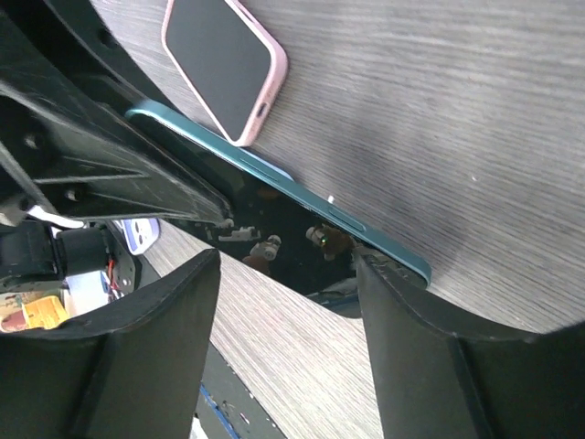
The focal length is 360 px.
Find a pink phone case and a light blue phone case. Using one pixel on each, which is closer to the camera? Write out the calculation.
Pink phone case: at (279, 61), depth ≈ 21.8 cm
Light blue phone case: at (247, 162), depth ≈ 14.3 cm
Compare the depths: 14.3 < 21.8
Closer: light blue phone case
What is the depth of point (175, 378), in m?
0.097
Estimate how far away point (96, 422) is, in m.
0.064
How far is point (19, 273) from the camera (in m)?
0.400
